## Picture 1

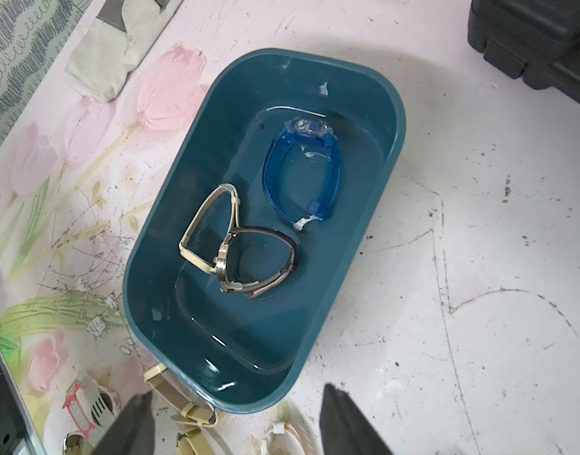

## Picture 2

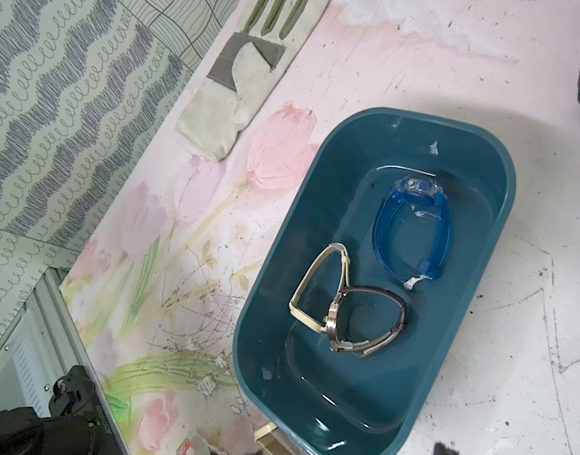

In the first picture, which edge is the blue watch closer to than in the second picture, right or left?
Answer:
Left.
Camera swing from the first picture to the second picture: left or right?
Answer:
Left.
